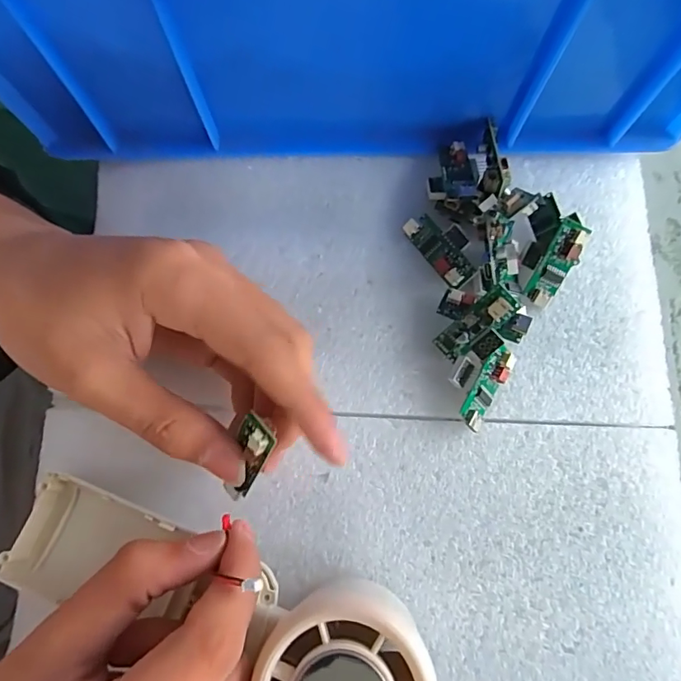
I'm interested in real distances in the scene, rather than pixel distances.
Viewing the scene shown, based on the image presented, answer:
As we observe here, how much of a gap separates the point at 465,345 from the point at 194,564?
0.136m

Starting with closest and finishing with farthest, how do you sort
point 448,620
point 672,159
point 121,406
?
point 121,406 → point 448,620 → point 672,159

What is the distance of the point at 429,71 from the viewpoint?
205mm

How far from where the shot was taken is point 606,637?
7.57 inches

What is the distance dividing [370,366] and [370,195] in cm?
8.5

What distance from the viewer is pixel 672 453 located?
0.207 metres

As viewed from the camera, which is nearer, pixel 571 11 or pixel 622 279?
pixel 571 11

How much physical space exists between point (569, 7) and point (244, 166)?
0.495 ft

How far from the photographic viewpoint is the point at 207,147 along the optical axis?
0.240 metres

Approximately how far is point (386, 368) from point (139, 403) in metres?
0.104

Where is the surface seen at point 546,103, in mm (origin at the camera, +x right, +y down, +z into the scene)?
(101, -117, 238)

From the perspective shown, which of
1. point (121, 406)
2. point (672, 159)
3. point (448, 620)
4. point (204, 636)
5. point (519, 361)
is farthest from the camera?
point (672, 159)

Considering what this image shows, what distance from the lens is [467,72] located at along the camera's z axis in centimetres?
20.6

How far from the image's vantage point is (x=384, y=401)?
0.701ft

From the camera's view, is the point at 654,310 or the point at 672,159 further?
the point at 672,159

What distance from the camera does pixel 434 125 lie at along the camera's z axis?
23.6 cm

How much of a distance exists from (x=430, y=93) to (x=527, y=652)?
239mm

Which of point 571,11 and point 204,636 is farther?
point 571,11

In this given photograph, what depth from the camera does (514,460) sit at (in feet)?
0.678

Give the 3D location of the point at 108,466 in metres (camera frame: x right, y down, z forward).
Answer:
(-0.098, 0.053, 0.203)

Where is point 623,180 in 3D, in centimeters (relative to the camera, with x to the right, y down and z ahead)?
(14.2, -8.0, 24.2)

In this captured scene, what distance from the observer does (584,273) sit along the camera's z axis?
0.230 meters

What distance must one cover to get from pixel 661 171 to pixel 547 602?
24.2 centimetres
